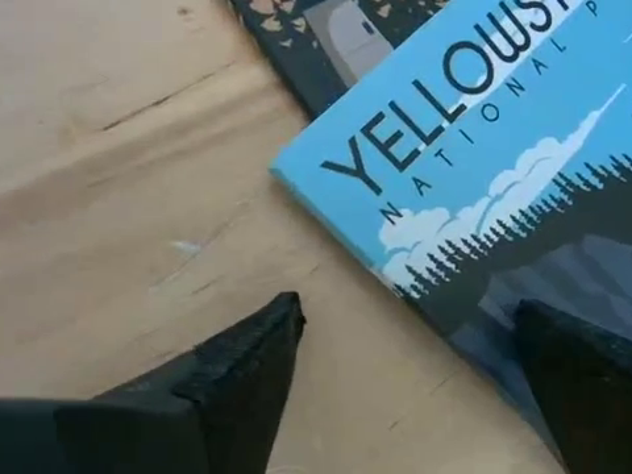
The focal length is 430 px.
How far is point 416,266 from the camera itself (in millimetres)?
97

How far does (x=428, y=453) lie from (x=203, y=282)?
0.064m

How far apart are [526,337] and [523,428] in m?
0.025

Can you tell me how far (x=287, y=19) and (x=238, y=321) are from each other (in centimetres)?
7.3

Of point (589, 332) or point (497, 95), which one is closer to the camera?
point (589, 332)

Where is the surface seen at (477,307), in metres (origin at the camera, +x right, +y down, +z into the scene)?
(0.038, 0.017, 0.097)

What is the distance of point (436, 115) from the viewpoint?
0.103 m

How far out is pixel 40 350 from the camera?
9.3 cm

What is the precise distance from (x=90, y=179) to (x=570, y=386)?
105mm

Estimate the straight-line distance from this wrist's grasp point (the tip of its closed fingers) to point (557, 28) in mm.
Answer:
88

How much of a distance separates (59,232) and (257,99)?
0.053 m

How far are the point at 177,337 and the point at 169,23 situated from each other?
0.241 ft

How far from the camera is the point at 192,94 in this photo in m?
0.103

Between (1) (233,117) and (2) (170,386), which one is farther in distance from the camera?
(1) (233,117)

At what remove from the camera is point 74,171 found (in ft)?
0.321

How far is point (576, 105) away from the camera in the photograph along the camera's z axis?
0.106 meters

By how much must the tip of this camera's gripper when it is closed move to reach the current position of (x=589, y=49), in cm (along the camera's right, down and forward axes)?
(5.4, -7.1, 0.1)

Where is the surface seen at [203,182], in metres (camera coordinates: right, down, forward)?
(-0.026, -0.013, 0.101)

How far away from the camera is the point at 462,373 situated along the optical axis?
0.323 feet

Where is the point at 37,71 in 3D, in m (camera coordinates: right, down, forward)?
(-0.061, -0.036, 0.099)

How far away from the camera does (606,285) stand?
0.328 feet

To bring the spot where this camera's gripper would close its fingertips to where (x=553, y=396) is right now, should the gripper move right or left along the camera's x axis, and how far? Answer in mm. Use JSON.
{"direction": "right", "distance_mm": 24}

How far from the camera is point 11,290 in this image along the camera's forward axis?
0.308 ft

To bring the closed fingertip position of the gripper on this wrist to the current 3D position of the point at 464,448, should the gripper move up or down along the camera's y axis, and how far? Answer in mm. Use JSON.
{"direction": "down", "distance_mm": 29}

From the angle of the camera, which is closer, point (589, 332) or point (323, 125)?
point (589, 332)
